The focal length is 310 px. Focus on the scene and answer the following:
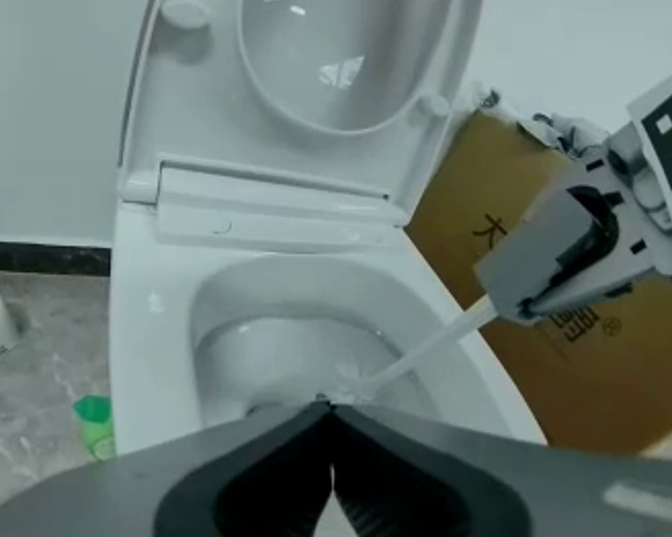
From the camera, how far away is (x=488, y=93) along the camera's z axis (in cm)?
63.4

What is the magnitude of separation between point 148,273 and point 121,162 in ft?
0.39

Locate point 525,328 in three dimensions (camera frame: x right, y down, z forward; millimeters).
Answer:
(407, 132, 610)

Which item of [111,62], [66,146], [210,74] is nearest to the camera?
[210,74]

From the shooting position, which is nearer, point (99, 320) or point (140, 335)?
point (140, 335)

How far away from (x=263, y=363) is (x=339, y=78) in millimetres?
386

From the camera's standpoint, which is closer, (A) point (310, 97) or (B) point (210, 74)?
(B) point (210, 74)

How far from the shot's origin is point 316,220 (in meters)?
0.36

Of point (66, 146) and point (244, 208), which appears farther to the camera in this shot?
point (66, 146)

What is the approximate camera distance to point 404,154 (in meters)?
0.41

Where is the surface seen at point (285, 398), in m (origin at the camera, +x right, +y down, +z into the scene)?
(-0.072, 0.191, 0.431)

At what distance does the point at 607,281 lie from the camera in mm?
173

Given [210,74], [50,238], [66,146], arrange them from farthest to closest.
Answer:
[50,238]
[66,146]
[210,74]

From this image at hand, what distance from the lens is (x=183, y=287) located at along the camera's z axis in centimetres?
23.5

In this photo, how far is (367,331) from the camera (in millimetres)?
431

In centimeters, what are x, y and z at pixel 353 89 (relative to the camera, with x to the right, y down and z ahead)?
(2.4, -23.0, 36.1)

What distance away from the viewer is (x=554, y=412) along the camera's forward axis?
54.0cm

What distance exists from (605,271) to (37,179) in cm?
84.6

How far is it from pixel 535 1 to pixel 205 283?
3.103 ft

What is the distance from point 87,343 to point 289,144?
0.60 metres

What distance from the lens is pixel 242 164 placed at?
31.6 centimetres

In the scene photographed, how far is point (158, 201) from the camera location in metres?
0.27

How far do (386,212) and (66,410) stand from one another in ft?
2.15
